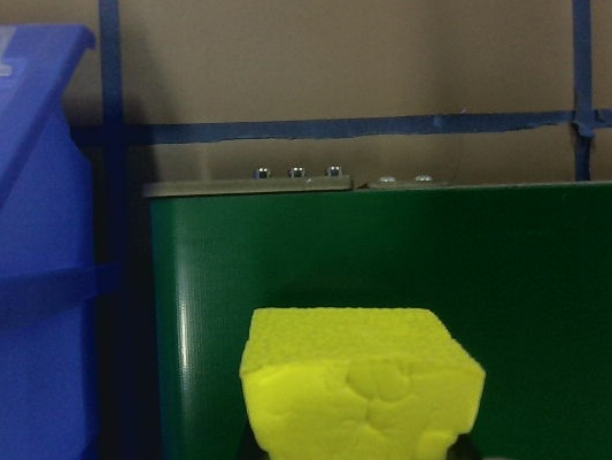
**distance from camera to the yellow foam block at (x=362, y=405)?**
5.5 inches

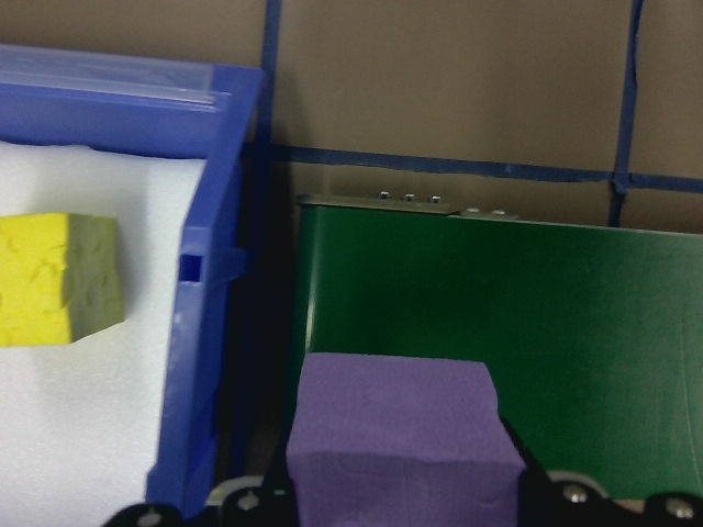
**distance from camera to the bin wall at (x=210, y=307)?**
9.4 inches

